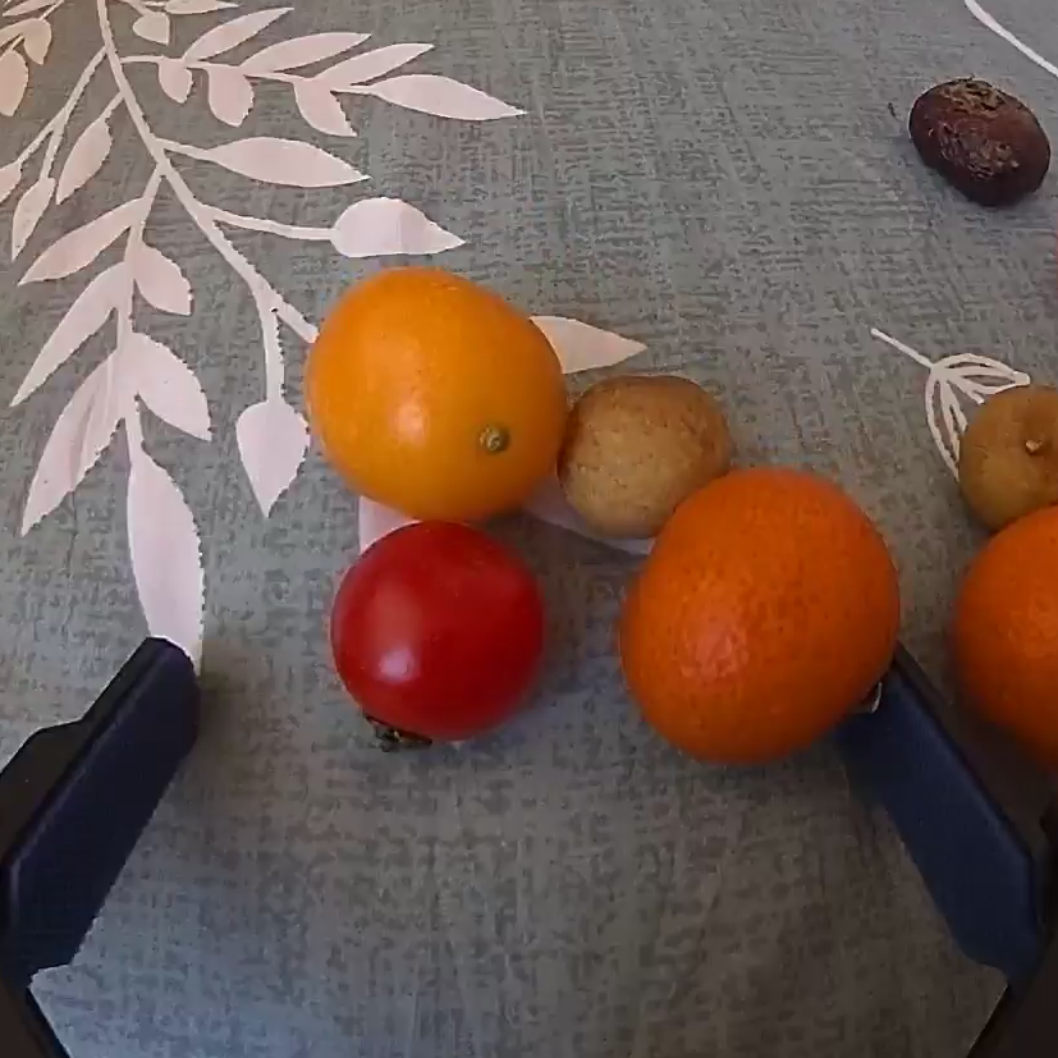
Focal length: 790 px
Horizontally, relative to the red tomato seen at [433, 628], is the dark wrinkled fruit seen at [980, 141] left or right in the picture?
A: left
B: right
B
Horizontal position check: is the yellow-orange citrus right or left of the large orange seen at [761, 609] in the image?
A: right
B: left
B
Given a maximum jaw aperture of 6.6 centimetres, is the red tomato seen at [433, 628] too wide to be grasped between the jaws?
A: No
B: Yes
A
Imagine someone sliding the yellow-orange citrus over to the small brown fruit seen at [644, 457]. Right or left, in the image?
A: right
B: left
A
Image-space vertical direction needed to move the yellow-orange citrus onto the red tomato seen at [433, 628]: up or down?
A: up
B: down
B
